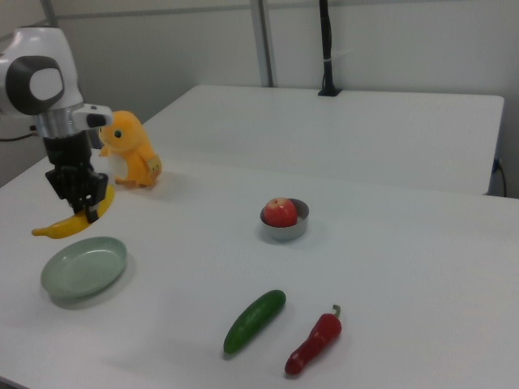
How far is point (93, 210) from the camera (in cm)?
93.8
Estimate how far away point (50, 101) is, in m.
0.781
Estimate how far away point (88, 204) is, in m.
0.925
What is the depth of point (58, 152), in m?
0.867
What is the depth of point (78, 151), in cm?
87.7
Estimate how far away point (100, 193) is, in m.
0.912
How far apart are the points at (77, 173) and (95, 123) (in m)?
0.103
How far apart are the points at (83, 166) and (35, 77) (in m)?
0.196
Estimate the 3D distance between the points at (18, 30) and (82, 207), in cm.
34.2
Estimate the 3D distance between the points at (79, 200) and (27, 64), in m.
0.302
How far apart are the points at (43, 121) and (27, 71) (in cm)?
12.2
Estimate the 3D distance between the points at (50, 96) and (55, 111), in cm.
6.2
